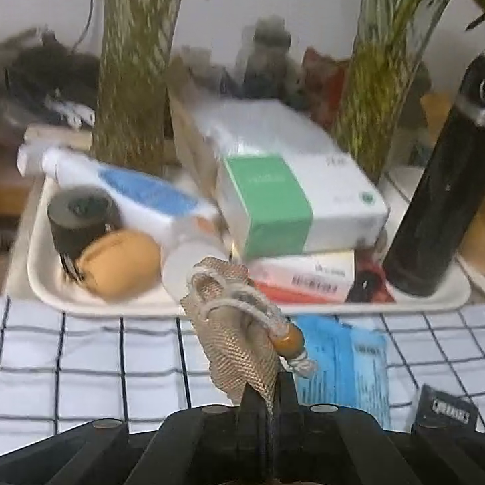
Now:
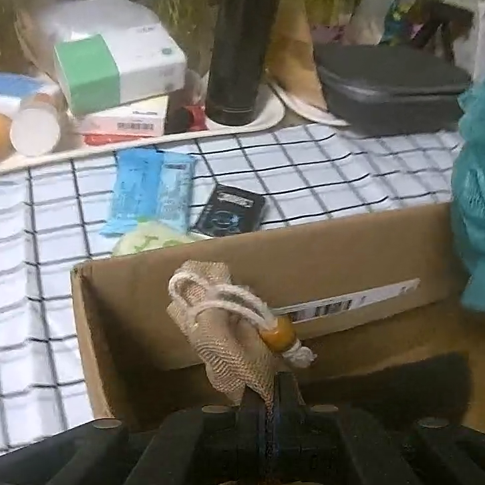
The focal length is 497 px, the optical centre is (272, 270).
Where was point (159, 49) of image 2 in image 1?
[357, 192]
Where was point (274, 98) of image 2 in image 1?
[456, 267]
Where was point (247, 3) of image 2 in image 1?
[470, 158]
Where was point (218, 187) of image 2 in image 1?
[425, 389]
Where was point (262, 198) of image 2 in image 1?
[470, 407]
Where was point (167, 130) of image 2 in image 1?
[350, 297]
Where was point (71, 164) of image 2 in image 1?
hidden
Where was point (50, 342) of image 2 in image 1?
out of view
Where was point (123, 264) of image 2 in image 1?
out of view
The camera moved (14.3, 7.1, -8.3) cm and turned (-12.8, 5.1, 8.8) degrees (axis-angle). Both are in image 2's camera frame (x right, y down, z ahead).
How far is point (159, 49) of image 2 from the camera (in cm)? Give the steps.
Same point in image 1: (357, 192)
Lens distortion: too large to triangulate
Depth by eye: about 49.2 cm
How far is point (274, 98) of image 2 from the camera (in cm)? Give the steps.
Same point in image 1: (456, 267)
Lens distortion: too large to triangulate
Depth by eye: about 60.5 cm
